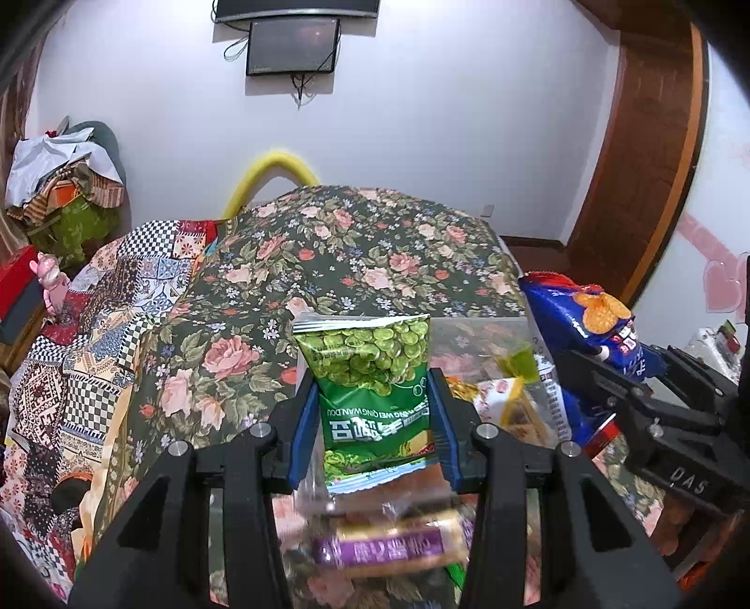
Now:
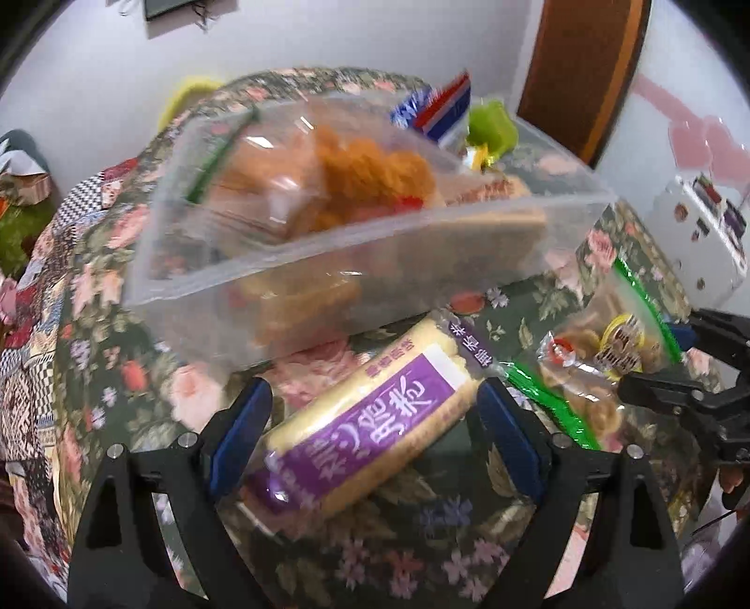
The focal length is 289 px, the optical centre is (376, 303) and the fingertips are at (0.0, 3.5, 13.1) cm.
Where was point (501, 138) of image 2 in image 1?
[531, 373]
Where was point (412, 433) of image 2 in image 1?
[414, 561]
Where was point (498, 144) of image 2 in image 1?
[530, 376]
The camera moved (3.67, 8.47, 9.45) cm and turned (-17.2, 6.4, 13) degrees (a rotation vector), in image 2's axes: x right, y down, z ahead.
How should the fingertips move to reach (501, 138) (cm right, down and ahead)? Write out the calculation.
Match in image 1: (531, 373)
Lens distortion: too large to triangulate
Depth by eye ≈ 18.5 cm
Right of the camera ≈ 9.9 cm
Down from the camera ≈ -12.9 cm
Offset = (right, down, depth) − fingertips = (9.9, -12.9, 18.5) − (0.0, 3.5, 13.1) = (9.9, -16.4, 5.4) cm
If I closed now, would that point be between the fingertips? no
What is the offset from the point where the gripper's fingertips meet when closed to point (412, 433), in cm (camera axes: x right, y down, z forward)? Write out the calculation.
Match in image 1: (414, 561)
Lens distortion: too large to triangulate
Depth by eye ≈ 10.5 cm
Right of the camera ≈ 1.4 cm
Down from the camera ≈ 5.1 cm
Offset = (right, down, depth) − fingertips = (1.4, 5.1, 10.5) − (0.0, 3.5, 13.1) = (1.4, 1.6, -2.6) cm
If I closed now, would that point be between the fingertips? maybe
